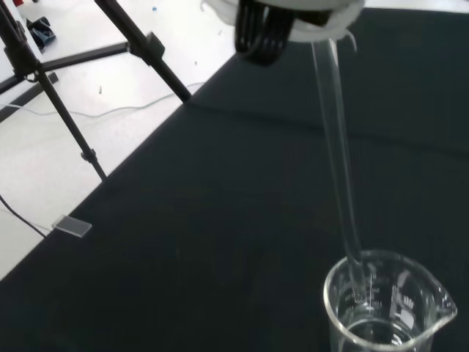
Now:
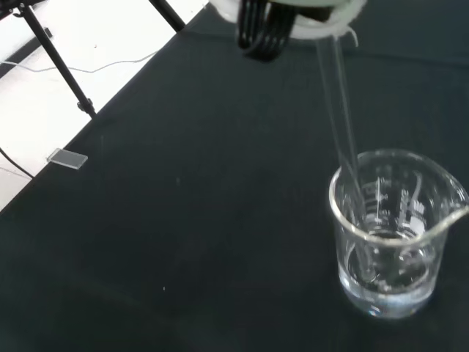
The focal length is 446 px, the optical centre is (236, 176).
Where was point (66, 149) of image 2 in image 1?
[71, 216]
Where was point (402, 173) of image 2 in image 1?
[393, 272]
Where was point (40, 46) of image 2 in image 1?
[43, 91]
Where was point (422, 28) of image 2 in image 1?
[413, 110]
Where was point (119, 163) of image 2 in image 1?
[122, 233]
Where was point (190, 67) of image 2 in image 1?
[193, 137]
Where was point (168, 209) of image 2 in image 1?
[168, 284]
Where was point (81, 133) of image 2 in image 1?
[86, 200]
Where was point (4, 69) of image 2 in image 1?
[8, 111]
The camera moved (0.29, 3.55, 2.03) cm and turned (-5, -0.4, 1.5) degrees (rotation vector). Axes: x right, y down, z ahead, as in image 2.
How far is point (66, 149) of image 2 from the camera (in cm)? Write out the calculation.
Match in image 1: (71, 216)
Lens distortion: small
Without the rotation = (71, 216) rotated by (5, 0.4, -1.5) degrees = (76, 181)
Shift in y = 181 - 149 = 32 px
Pixels from centre = 181 - 176 = 5 px
Depth = (focal length * move down - pixels from centre * move ahead) / shift = (446 * 3.55 - 5 * 2.03) / 32 = (1583.3 - 10.15) / 32 = 1573.15 / 32 = 49.2 cm
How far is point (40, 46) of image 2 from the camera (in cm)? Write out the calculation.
Match in image 1: (43, 91)
Lens distortion: small
Without the rotation = (43, 91) rotated by (5, 0.4, -1.5) degrees = (40, 55)
Shift in y = 55 - 46 = 9 px, too small to triangulate
Estimated depth: about 232.2 cm
